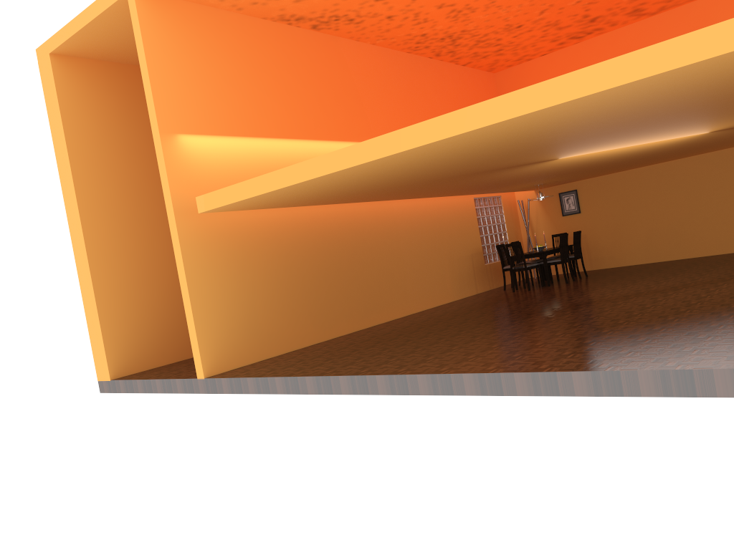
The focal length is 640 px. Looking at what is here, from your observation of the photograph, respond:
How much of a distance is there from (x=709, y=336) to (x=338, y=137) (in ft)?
18.9

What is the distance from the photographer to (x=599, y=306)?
7025mm

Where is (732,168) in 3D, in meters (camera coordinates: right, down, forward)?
(5.98, -1.74, 10.40)

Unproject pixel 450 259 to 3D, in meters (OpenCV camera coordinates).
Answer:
(1.41, -0.26, 10.76)

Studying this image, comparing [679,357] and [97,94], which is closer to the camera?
[679,357]

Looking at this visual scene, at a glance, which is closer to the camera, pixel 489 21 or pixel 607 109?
pixel 607 109

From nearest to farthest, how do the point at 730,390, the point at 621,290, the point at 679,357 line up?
the point at 730,390 < the point at 679,357 < the point at 621,290

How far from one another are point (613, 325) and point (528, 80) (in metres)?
8.02

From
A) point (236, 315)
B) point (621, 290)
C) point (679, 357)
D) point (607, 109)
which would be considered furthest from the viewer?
point (621, 290)

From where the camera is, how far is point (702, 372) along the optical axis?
3.68 meters

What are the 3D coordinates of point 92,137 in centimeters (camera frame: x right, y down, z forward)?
(-359, -180, 829)

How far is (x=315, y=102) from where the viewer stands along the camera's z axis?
8.64 meters

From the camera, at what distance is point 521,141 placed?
5374mm

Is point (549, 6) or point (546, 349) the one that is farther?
point (549, 6)

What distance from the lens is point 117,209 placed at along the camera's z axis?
8450mm

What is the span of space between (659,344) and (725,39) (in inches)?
83.0

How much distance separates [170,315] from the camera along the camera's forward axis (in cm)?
887

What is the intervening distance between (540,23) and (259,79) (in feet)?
16.2

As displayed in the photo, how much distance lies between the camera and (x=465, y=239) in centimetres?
1121

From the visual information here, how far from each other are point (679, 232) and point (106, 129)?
368 inches

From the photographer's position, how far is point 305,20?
8.37m

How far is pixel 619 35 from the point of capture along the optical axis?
11223 millimetres

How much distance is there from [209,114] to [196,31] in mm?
971
